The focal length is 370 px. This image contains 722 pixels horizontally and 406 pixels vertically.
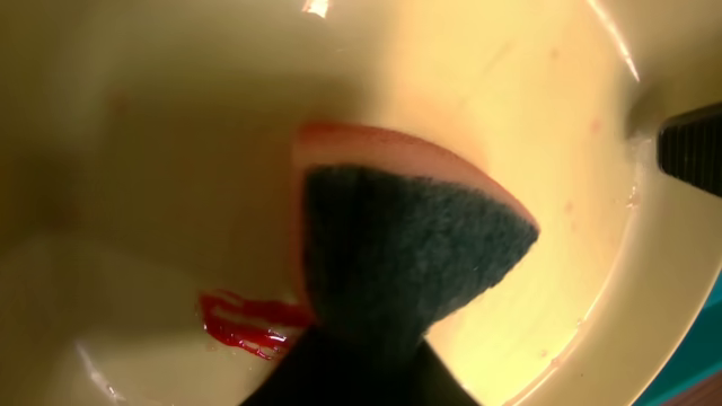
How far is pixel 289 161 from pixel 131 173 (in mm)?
32

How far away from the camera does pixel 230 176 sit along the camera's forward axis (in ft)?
0.266

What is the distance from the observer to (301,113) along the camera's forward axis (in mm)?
81

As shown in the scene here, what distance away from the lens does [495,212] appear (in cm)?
6.9

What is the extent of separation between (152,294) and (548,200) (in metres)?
0.109

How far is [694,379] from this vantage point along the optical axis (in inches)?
5.66

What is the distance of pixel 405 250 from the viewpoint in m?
0.064

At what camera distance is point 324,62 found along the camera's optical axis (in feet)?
0.258

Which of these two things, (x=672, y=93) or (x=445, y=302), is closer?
(x=445, y=302)

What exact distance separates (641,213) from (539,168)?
0.044m

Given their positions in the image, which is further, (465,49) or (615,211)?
(615,211)

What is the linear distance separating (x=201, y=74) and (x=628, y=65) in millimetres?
106

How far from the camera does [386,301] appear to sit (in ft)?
0.218

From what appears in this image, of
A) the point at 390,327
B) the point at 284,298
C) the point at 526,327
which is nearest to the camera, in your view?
the point at 390,327

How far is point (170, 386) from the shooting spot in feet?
0.314

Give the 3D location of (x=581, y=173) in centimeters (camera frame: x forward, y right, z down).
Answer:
(10.6, 6.4, -0.9)

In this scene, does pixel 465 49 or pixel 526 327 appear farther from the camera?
pixel 526 327

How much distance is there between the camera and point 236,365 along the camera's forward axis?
0.099 m

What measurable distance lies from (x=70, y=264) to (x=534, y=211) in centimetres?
11.7

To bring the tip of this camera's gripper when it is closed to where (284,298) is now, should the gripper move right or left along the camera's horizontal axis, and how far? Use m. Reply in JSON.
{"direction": "left", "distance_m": 0.019}

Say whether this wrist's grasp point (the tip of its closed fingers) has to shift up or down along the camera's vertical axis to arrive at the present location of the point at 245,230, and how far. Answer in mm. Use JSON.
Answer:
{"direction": "up", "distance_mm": 27}

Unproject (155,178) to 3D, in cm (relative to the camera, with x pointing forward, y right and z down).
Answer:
(7.7, -4.4, -0.5)

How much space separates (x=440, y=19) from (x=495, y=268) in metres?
0.055

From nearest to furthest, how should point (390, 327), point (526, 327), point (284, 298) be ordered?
point (390, 327) < point (284, 298) < point (526, 327)

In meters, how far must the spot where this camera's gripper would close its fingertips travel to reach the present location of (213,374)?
0.041

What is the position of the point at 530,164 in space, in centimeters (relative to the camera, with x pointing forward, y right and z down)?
(10.1, 4.6, -1.1)

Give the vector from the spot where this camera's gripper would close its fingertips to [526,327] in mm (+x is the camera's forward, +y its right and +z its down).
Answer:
(29, 57, 9)
